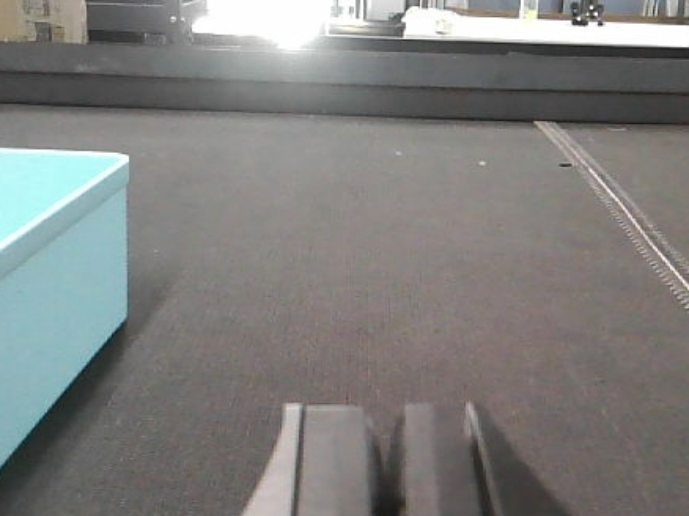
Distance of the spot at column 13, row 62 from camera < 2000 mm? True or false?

true

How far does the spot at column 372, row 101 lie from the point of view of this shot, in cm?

102.1 cm

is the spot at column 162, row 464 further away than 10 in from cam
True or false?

true

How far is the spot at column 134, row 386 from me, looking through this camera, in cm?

41.3 cm

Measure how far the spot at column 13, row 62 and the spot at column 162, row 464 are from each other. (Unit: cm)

80.8 cm

